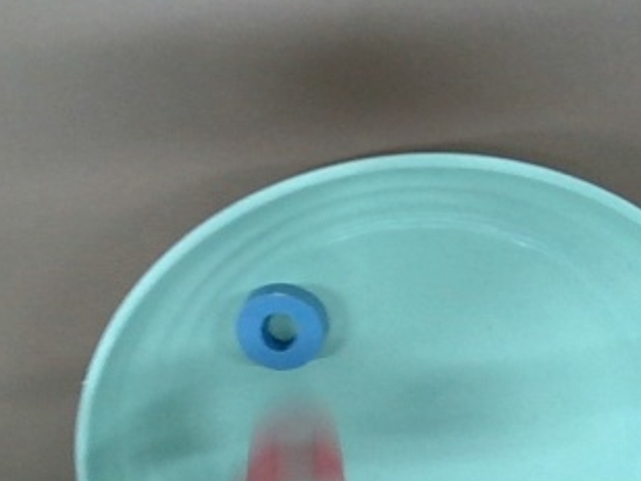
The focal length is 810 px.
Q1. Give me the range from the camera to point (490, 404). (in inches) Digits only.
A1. 9.4

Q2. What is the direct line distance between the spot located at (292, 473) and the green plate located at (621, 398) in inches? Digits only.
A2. 4.1

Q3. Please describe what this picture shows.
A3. The picture shows a blue ring resting on a pale green plate on a brownish surface, with a blurred red and pinkish shape at the bottom edge.

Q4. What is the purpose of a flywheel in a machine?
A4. A flywheel stores rotational energy and helps to keep the speed of a machine steady.

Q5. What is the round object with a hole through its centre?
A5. A blue ring

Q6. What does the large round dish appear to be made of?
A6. The dish appears to be made of plastic or a glazed ceramic.

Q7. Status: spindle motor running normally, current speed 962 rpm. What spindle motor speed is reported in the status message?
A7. The reported spindle motor speed is 962 rpm.

